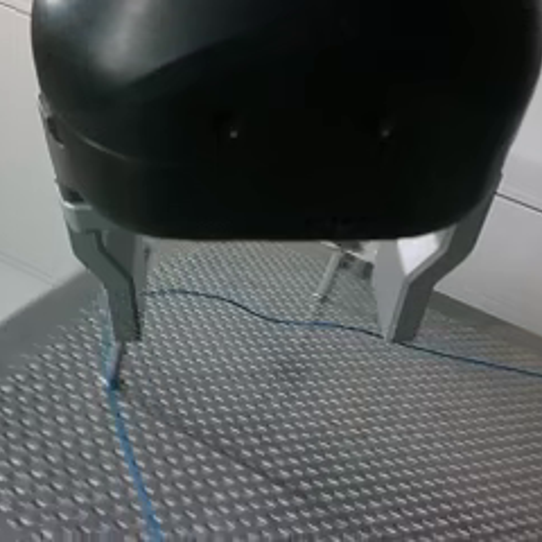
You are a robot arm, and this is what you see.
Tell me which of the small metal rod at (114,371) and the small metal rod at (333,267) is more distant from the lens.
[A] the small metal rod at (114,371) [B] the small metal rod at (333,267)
[B] the small metal rod at (333,267)

